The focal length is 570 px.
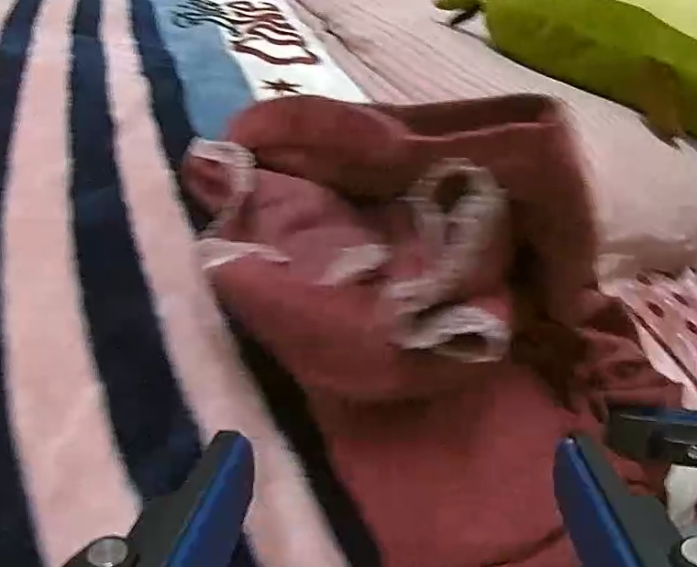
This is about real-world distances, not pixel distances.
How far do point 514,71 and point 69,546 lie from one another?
539mm

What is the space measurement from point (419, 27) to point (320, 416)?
488 mm

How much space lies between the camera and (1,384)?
17.1 cm

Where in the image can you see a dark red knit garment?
[408, 261]

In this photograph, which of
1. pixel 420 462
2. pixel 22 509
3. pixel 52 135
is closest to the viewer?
pixel 22 509

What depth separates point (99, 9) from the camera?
494 mm

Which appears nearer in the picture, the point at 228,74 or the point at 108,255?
the point at 108,255

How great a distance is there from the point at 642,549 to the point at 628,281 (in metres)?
0.359

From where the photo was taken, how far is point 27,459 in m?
0.155

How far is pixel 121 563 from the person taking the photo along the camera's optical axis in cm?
7.4

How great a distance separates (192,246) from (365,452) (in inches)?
5.33

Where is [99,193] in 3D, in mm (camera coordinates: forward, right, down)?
(273, -132, -47)

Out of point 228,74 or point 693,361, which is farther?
point 228,74

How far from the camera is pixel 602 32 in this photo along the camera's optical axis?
46.7 cm

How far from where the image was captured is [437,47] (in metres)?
0.526

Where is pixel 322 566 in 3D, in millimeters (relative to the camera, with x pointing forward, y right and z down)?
(167, -10, 92)

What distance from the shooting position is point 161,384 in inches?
7.94

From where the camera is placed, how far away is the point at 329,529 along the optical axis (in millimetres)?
179

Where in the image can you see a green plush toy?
(628, 50)
